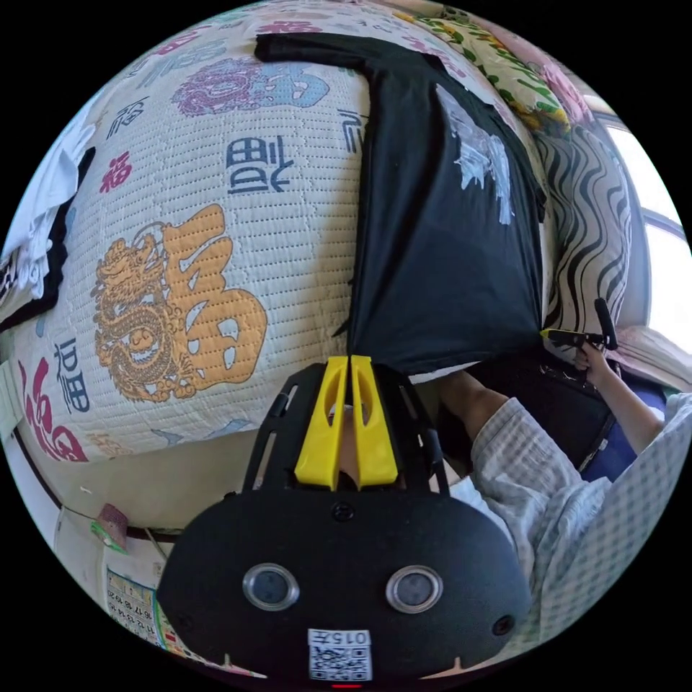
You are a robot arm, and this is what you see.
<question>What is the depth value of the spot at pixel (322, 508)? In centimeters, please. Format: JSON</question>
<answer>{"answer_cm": 5}</answer>
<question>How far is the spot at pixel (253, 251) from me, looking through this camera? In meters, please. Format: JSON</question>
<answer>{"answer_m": 0.14}</answer>
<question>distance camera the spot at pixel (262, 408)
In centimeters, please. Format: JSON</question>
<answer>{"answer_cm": 19}</answer>
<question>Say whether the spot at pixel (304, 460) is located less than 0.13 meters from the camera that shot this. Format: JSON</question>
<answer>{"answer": true}</answer>
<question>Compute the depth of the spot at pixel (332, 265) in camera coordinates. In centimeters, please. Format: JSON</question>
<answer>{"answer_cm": 17}</answer>
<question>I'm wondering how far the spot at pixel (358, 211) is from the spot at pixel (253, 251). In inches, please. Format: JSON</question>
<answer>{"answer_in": 4}</answer>
